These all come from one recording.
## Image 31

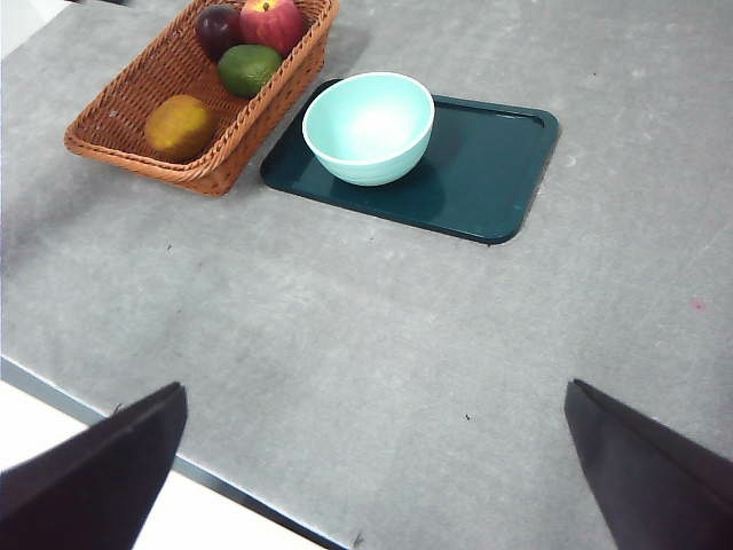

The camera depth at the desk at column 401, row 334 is 41 centimeters.
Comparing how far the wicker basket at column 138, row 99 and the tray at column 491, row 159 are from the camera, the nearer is the tray.
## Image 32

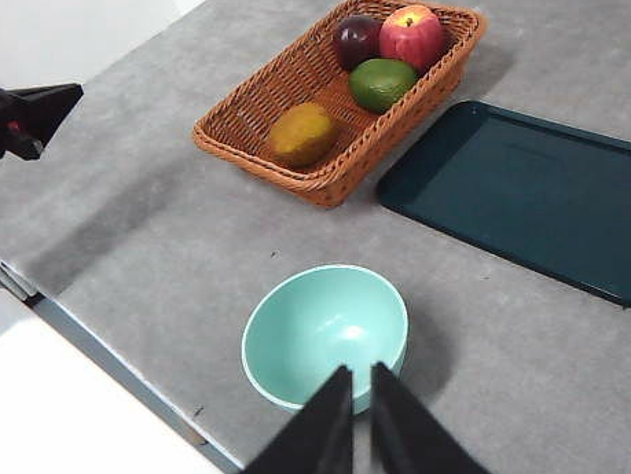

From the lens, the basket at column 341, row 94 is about 70 centimeters away.
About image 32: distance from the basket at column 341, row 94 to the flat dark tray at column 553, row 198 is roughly 28 centimeters
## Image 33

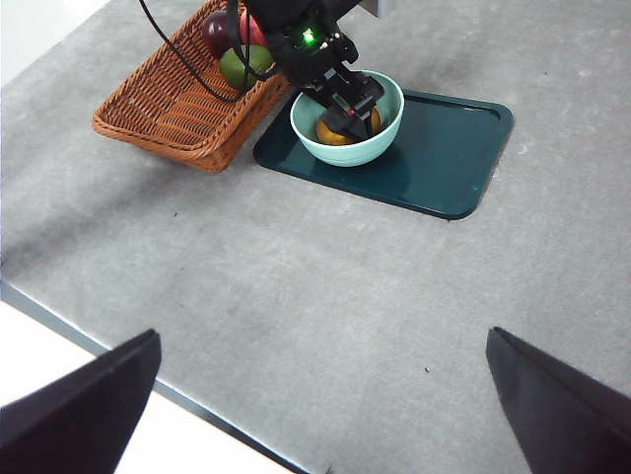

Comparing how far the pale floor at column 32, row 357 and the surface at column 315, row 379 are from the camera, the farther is the pale floor at column 32, row 357.
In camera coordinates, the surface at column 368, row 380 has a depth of 36 centimeters.
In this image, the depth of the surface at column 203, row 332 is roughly 42 centimeters.
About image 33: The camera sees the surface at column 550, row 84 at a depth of 51 centimeters.
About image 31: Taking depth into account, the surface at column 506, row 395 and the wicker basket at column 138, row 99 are 50 centimeters apart.
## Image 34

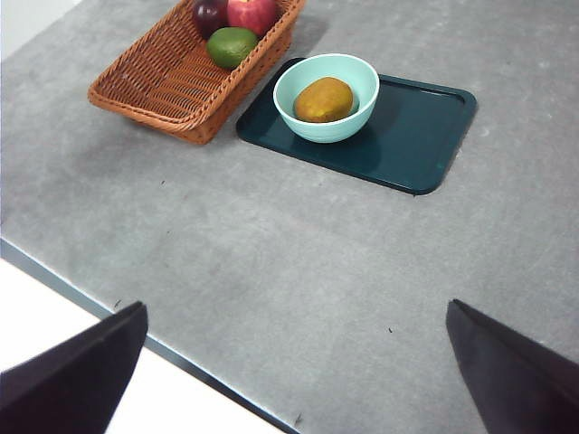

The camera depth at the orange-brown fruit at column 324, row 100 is 46 centimeters.
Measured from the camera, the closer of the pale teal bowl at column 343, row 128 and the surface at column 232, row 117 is the pale teal bowl at column 343, row 128.
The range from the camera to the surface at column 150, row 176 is 52 centimeters.
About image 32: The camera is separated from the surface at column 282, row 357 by 46 centimeters.
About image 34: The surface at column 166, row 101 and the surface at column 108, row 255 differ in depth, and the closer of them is the surface at column 108, row 255.
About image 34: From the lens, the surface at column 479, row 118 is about 48 centimeters away.
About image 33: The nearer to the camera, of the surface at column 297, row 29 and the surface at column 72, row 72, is the surface at column 297, row 29.
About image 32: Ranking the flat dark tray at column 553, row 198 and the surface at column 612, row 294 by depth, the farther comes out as the flat dark tray at column 553, row 198.
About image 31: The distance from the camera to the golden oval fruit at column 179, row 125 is 51 centimeters.
